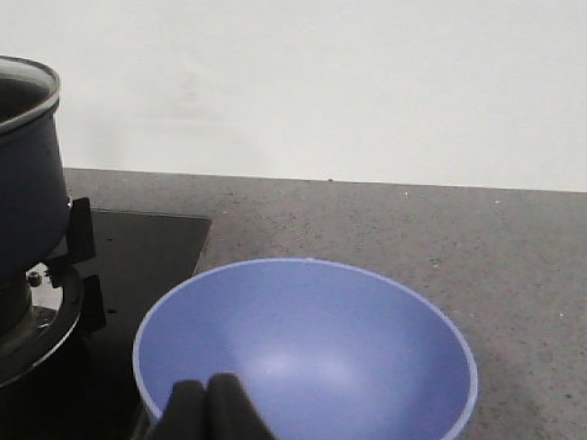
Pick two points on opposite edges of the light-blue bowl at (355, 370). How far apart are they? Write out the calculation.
Real span ~ 14.6 cm
Edge pixels: (162, 297), (455, 439)
Apparent span = sqrt((455 - 162)**2 + (439 - 297)**2) = 326 px
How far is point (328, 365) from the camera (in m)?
0.343
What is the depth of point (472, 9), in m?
0.509
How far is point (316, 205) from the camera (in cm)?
54.4
